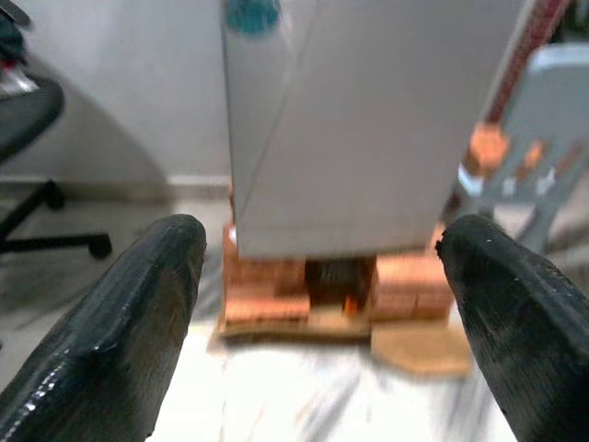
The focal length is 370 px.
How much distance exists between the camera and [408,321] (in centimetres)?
86.8

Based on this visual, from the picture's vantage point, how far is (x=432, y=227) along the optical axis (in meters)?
0.798

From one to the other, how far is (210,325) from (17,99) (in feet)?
2.129

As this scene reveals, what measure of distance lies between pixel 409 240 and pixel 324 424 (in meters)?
0.417

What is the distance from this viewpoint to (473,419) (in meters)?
0.772

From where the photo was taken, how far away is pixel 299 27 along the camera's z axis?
0.483 metres

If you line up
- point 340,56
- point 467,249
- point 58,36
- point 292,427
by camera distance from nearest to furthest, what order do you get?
point 467,249 < point 340,56 < point 292,427 < point 58,36

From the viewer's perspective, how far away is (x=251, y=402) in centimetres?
76.8

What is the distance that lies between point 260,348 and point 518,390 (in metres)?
0.832

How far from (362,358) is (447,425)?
211 millimetres

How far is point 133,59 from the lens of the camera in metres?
0.931

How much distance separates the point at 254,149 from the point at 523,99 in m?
0.504

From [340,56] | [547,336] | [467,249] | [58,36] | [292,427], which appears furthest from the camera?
[58,36]

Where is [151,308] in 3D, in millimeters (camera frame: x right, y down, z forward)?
(-25, 16, 65)

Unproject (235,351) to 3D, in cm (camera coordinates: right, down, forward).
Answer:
(-13.5, 30.5, 84.4)

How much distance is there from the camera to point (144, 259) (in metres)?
0.072

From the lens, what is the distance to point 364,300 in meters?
0.899

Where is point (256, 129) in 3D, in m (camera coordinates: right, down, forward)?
(-0.059, -0.135, 0.575)

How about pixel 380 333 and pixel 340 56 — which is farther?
pixel 380 333

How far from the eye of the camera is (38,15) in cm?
86.4

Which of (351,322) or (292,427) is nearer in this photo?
(292,427)

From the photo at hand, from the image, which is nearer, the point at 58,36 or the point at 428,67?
the point at 428,67

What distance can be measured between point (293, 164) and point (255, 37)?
20.9 cm
